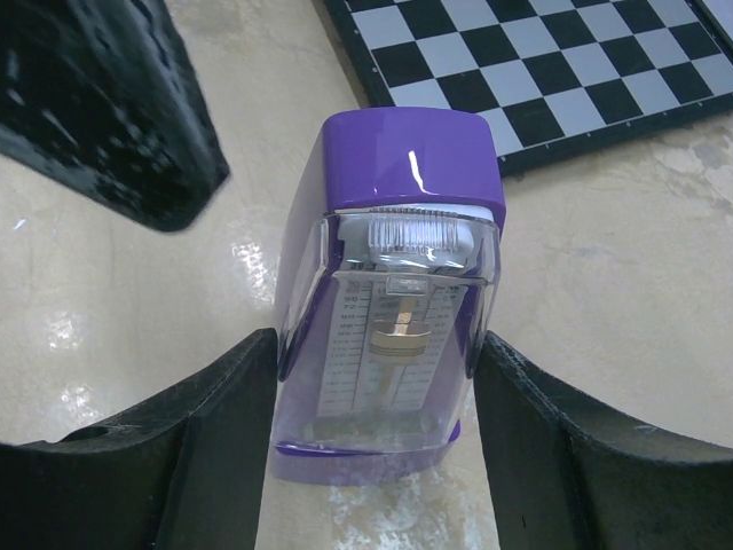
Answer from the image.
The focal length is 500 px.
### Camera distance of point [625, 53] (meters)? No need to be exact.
0.38

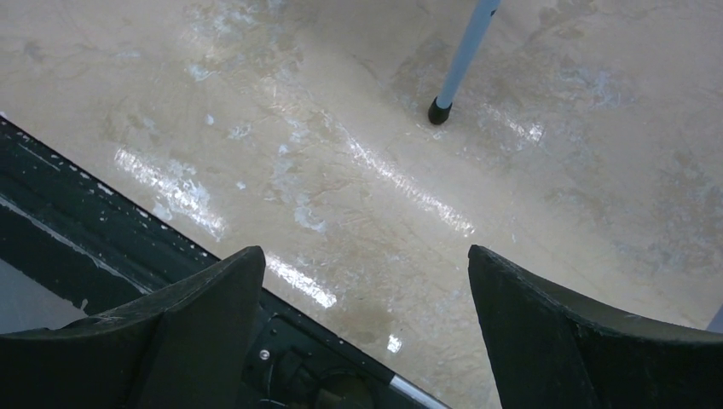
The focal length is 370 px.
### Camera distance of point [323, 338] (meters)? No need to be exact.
0.36

